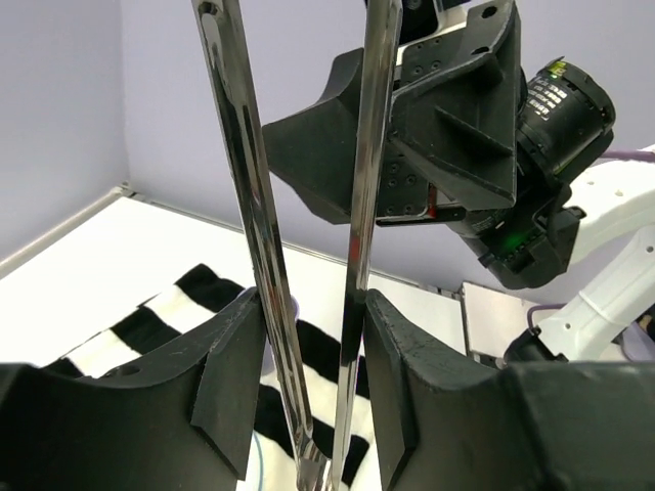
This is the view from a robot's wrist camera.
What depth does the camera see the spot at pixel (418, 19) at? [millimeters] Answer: Approximately 235 millimeters.
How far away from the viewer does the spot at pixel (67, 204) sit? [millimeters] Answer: 694 millimeters or so.
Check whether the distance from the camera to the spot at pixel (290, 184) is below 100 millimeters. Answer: no
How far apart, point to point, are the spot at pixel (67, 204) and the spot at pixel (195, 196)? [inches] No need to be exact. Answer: I get 9 inches.
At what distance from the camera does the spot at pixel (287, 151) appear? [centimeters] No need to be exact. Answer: 17 centimeters.
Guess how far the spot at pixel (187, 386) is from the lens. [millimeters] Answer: Looks like 78 millimeters.
